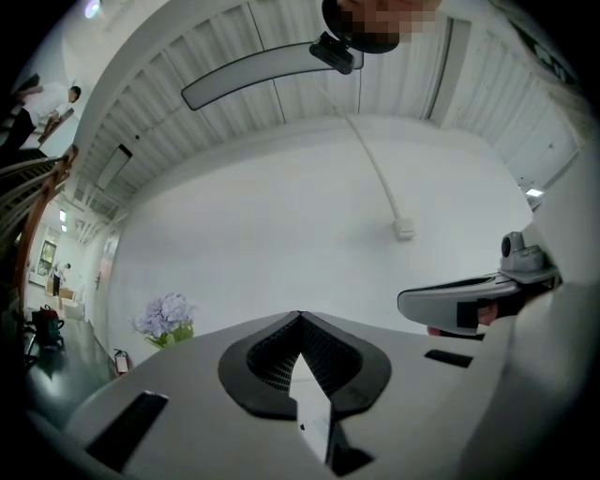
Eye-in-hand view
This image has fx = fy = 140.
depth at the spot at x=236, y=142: 46 in
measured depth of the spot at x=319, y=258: 24 in
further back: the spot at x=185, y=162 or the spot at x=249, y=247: The spot at x=185, y=162
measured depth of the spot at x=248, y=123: 43 in
